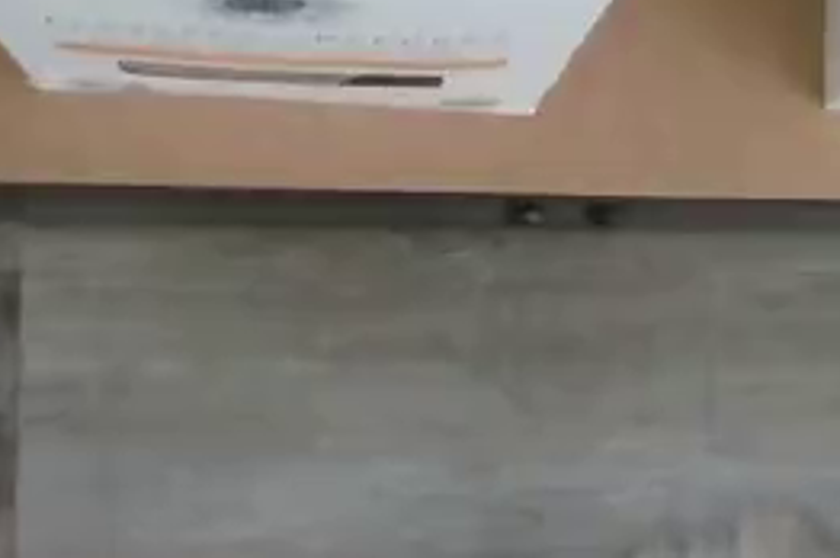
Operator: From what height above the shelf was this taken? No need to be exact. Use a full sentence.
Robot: The lens's height over the shelf is 46 centimetres.
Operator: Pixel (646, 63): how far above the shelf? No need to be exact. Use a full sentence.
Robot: Relative to the shelf, the height of pixel (646, 63) is 0 centimetres.
